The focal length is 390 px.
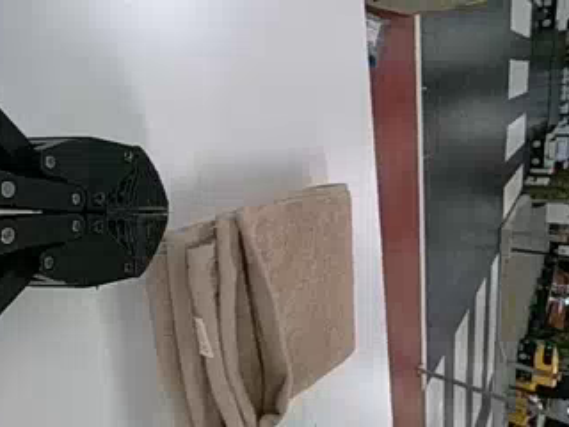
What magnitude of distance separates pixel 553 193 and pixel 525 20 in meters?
3.267

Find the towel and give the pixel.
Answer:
(310,276)

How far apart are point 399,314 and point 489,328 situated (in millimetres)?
4027

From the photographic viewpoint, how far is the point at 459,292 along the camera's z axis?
4261 mm

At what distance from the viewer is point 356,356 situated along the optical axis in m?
0.502

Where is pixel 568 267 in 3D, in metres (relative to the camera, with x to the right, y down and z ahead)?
(8.645, 1.654, 11.386)

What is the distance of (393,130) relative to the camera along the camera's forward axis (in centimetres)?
247.0

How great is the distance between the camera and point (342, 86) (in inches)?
16.16

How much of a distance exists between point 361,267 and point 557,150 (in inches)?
363.25

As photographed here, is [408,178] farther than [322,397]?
Yes

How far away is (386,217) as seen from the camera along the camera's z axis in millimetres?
2495

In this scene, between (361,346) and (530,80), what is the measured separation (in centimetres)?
877.6

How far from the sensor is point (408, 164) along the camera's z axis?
2.724 m

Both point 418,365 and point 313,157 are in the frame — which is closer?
point 313,157

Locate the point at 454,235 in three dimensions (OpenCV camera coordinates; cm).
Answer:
(174.1, 22.8, 388.8)

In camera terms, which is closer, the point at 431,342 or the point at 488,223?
the point at 431,342

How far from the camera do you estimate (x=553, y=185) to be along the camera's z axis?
7.496m

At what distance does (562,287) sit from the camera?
10.830 meters
